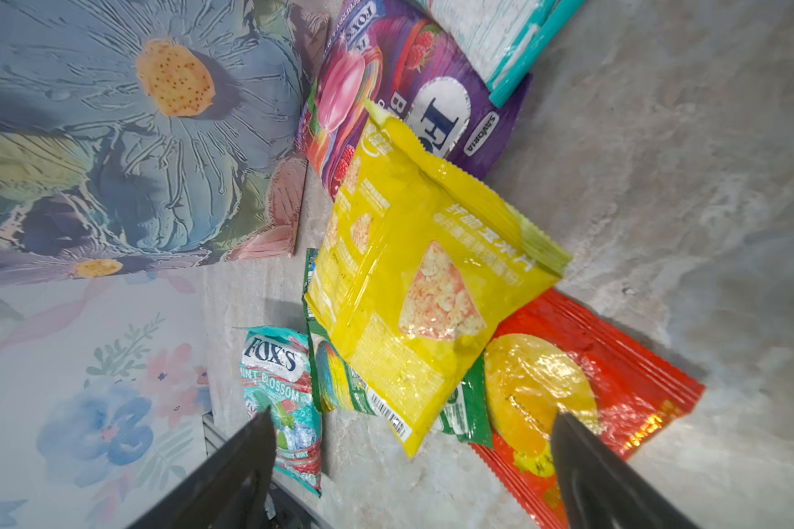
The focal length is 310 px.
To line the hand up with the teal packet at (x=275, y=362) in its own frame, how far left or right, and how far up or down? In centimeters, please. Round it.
To center the teal packet at (x=275, y=362) on the tool axis, the gripper moves 14 cm left and 14 cm down.
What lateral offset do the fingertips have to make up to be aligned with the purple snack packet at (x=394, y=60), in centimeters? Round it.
1 cm left to line up with the purple snack packet at (x=394, y=60).
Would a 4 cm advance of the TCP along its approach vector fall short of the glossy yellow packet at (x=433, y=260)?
Yes.
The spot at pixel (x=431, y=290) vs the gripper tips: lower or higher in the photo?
In the photo, the spot at pixel (x=431, y=290) appears higher than the gripper tips.
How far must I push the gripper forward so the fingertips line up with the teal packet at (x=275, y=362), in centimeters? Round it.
17 cm.
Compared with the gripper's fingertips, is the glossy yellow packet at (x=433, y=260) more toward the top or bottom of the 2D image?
The glossy yellow packet at (x=433, y=260) is closer to the top edge than the gripper's fingertips.
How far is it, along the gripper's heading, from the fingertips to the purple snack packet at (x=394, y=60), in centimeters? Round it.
That'd be 15 cm.
